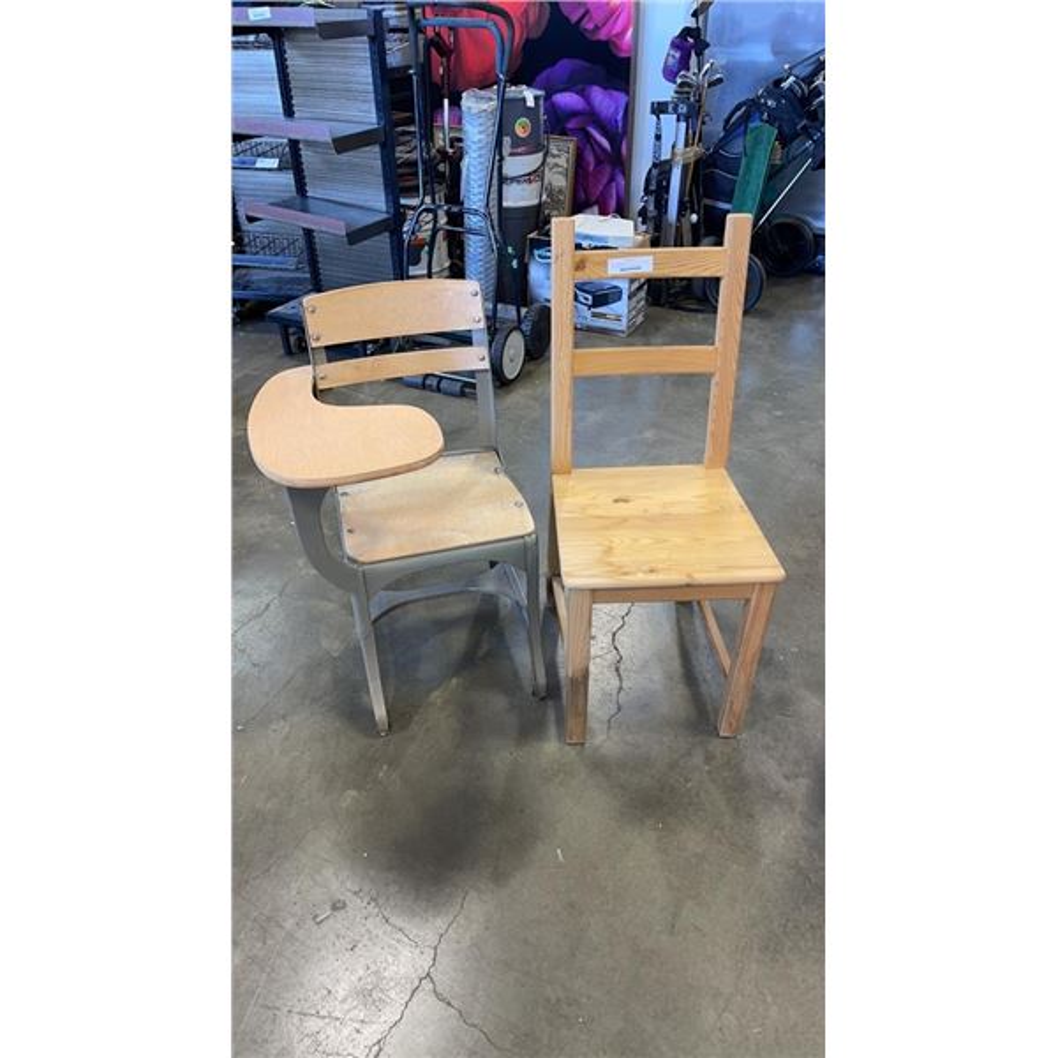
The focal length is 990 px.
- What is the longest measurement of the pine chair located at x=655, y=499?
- ~2.8 ft.
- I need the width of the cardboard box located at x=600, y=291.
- ~1.3 ft.
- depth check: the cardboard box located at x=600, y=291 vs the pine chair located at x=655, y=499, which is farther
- The cardboard box.
